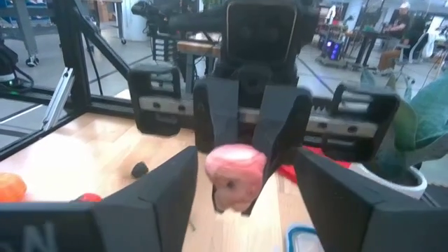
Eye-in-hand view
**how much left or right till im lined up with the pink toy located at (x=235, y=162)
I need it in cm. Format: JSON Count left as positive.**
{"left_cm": 0.6}

